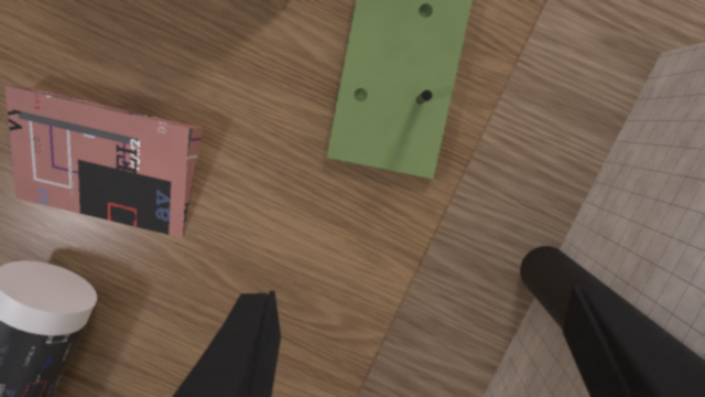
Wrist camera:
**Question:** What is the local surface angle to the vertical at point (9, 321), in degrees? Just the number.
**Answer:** 89

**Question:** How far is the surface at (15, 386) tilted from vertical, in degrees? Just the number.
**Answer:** 54

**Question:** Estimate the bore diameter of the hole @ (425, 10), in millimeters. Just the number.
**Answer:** 8

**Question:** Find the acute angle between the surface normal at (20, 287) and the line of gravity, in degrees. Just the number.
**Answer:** 90

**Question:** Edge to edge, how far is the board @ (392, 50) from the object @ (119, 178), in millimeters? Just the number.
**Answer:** 81

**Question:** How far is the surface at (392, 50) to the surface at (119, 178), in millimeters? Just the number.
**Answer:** 185

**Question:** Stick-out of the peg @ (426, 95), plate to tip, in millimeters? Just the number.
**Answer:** 58

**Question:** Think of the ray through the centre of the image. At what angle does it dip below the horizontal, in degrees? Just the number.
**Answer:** 81

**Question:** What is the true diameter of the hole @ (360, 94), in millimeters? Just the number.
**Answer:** 8

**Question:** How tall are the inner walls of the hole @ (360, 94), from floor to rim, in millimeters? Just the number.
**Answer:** 3

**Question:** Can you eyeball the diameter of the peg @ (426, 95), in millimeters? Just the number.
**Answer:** 5

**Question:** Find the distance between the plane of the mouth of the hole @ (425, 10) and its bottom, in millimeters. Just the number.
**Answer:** 4

